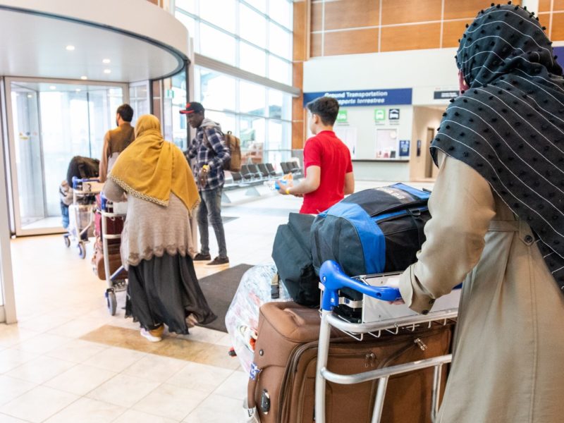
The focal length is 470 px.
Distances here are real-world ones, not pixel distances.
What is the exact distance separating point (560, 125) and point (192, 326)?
2.70 metres

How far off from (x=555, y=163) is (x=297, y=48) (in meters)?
17.8

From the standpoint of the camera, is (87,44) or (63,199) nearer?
(87,44)

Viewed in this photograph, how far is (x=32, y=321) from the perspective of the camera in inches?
140

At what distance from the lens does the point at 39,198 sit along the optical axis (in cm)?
763

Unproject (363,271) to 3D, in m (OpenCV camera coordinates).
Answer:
(0.23, 0.17, 1.32)

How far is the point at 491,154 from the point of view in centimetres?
101

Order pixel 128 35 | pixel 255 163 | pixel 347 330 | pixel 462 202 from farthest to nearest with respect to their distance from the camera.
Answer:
pixel 255 163 → pixel 128 35 → pixel 347 330 → pixel 462 202

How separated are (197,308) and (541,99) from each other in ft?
8.54

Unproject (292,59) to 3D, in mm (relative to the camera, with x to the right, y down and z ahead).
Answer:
(387, -5758, 17812)

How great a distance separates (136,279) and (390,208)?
7.25 feet

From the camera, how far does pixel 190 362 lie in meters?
2.89

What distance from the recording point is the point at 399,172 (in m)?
16.8

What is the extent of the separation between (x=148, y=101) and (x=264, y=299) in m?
5.53

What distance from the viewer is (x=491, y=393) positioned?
1.08 metres

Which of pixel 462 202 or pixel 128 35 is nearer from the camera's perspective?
pixel 462 202

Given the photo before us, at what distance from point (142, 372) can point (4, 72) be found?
18.6ft

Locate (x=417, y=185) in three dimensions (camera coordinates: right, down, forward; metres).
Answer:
(4.23, -0.81, 14.71)

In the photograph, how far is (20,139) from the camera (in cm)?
711

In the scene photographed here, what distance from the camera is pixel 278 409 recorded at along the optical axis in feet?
4.88

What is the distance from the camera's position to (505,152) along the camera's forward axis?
1025 millimetres

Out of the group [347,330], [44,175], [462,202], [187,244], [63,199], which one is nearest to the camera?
[462,202]

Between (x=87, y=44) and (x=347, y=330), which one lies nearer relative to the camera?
(x=347, y=330)
